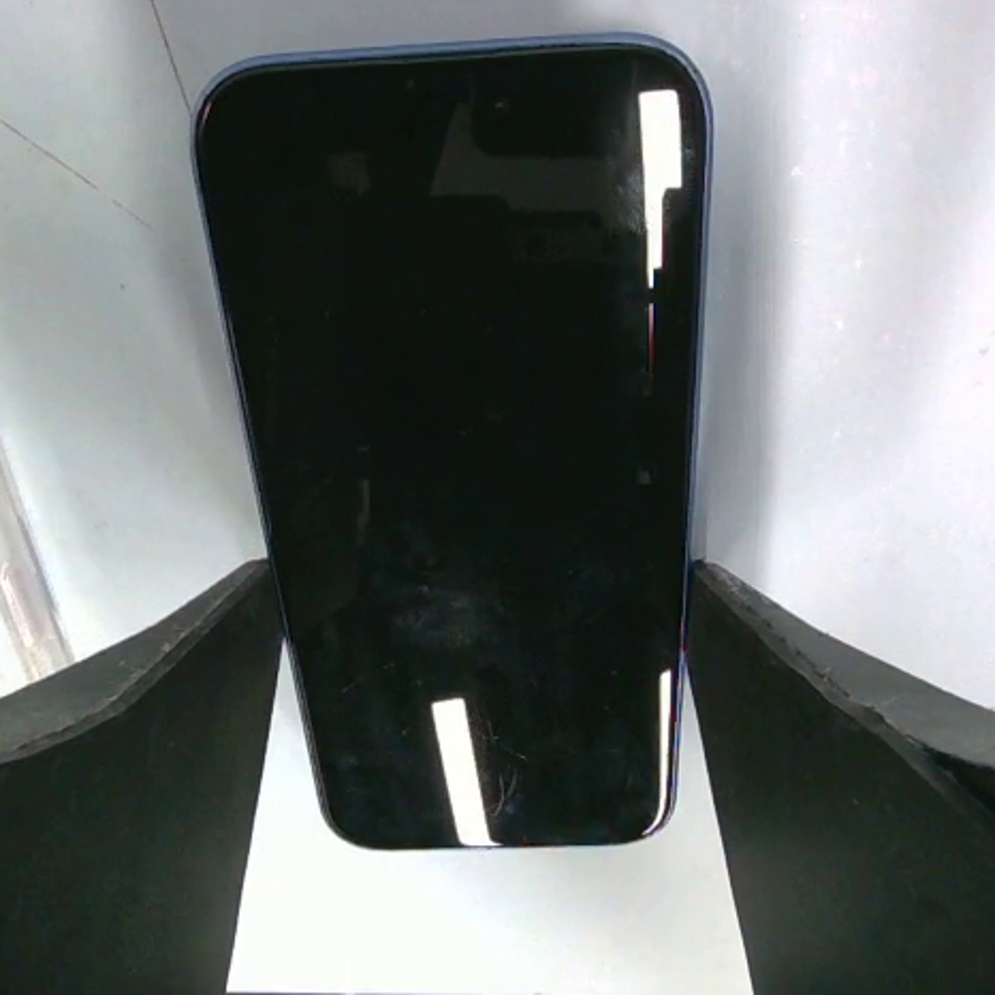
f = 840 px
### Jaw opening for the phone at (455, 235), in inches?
2.8 in.

